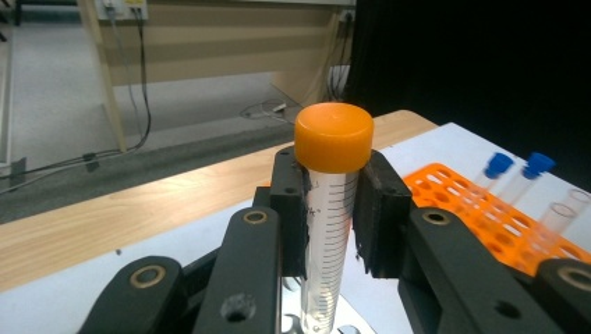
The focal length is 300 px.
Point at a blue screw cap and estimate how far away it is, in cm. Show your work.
Location: (499, 163)
Edge pixels: (487, 176), (506, 156)
Size in pixels = √((506 - 487)² + (176 - 156)²) = 28 px
Real size ≈ 2.2 cm
Distance = focal length × real size / size in pixels = 300 × 2.2 / 28 = 23.6 cm
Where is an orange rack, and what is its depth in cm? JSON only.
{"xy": [438, 185], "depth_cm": 34.0}
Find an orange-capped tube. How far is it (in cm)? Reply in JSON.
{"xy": [333, 124], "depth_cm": 8.8}
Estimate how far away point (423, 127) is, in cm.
60.4
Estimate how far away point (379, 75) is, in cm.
144.2
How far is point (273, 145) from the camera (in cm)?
168.8
